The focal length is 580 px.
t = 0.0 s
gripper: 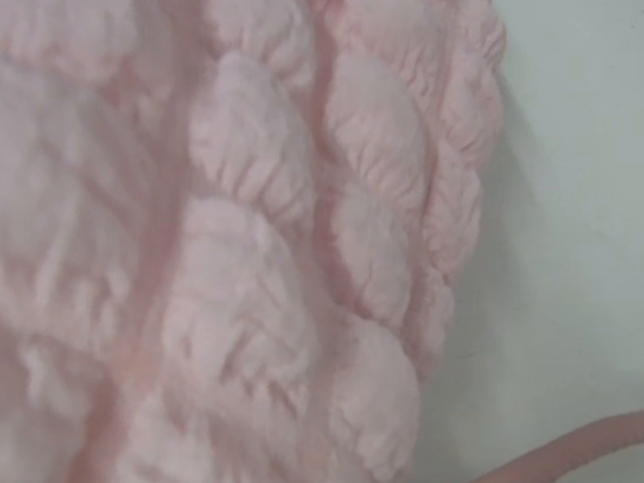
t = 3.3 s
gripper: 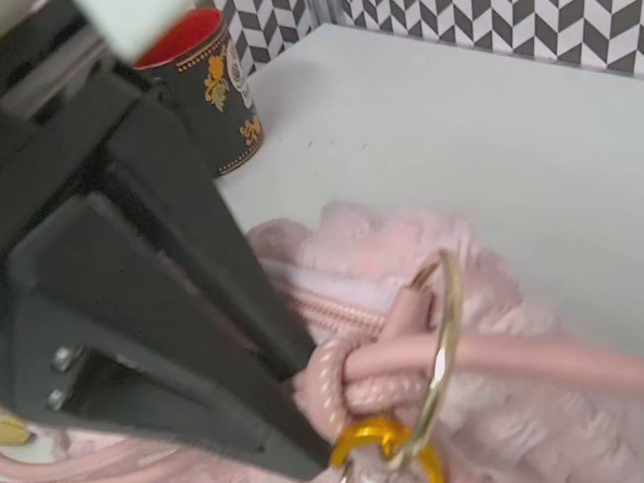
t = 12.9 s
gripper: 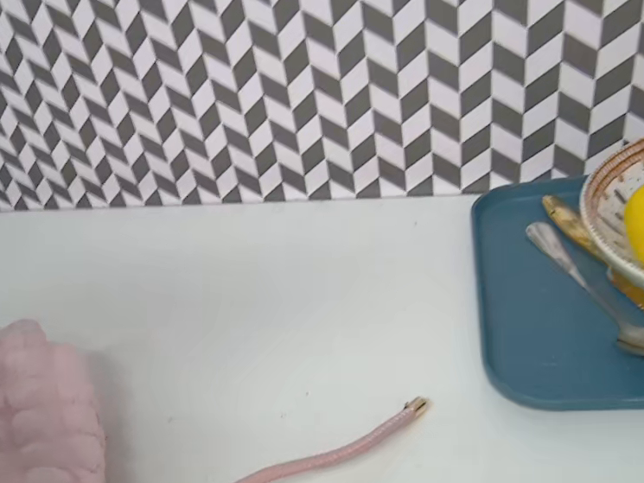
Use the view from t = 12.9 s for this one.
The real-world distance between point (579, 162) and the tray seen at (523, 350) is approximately 19.1 cm.
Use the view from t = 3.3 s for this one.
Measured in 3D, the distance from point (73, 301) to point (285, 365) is 4.9 cm.
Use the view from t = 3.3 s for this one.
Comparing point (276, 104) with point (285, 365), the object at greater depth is point (276, 104).
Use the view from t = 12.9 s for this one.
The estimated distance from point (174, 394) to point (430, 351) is 16.5 cm.
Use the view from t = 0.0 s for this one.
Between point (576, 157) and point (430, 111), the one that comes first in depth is point (430, 111).
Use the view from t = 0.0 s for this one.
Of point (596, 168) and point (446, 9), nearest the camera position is point (446, 9).
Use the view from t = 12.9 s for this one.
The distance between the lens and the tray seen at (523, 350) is 34.7 cm.
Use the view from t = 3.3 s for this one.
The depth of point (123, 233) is 10.2 cm.
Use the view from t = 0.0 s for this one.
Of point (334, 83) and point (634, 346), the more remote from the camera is point (634, 346).
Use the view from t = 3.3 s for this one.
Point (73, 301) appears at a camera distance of 9.3 cm.
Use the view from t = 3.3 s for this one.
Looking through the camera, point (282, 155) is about 55.6 cm away.
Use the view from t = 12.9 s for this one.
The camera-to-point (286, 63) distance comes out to 50.1 cm.
